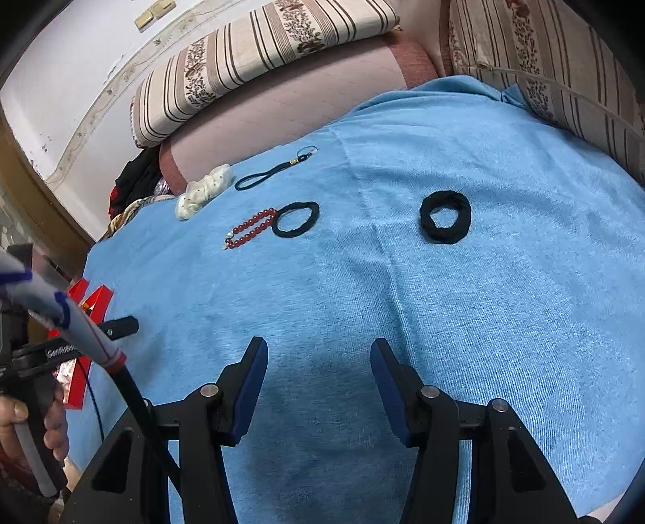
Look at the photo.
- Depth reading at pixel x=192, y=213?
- 15.6 in
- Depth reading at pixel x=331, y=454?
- 4.3 in
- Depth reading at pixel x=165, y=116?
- 16.8 in
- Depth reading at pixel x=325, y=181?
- 11.1 in
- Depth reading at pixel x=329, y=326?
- 6.5 in
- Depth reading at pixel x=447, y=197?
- 6.8 in
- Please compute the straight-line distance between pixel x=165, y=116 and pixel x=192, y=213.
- 12.6 in
